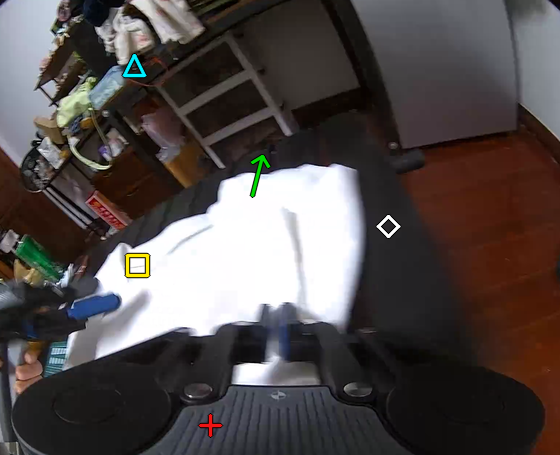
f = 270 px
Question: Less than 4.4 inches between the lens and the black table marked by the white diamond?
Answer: no

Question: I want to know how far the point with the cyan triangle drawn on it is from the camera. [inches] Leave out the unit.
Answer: 28.4

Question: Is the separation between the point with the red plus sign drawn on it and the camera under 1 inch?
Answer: no

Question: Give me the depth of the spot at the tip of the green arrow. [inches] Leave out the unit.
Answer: 13.1

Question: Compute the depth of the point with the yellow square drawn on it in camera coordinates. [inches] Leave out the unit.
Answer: 12.2

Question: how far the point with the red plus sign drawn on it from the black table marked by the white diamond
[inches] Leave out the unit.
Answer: 6.5

